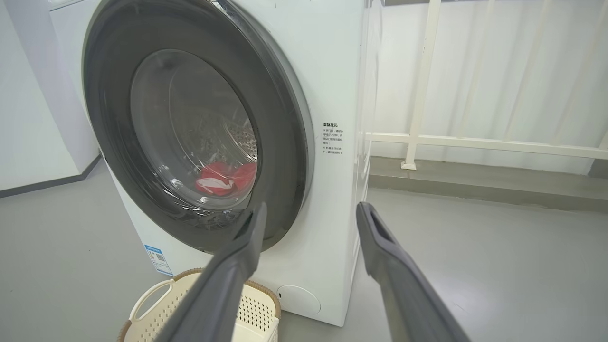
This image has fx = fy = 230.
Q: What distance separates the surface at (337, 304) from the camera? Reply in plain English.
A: The range from the camera to the surface at (337, 304) is 48.8 cm.
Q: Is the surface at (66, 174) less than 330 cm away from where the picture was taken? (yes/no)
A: yes
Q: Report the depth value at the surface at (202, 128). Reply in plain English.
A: Along the camera's viewing axis, the surface at (202, 128) is 50.3 cm out.
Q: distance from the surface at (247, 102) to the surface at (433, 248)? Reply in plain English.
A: The 3D distance between the surface at (247, 102) and the surface at (433, 248) comes to 76.2 cm.
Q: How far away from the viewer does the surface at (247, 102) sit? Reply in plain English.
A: The camera's distance to the surface at (247, 102) comes out to 33.1 cm.
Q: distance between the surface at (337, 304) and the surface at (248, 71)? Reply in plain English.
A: The distance separating the surface at (337, 304) and the surface at (248, 71) is roughly 47.6 cm.
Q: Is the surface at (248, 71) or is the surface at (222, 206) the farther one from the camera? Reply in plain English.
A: As for the surface at (248, 71) and the surface at (222, 206), the farther away is the surface at (222, 206).
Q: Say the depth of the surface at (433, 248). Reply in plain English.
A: From the lens, the surface at (433, 248) is about 76.3 cm away.
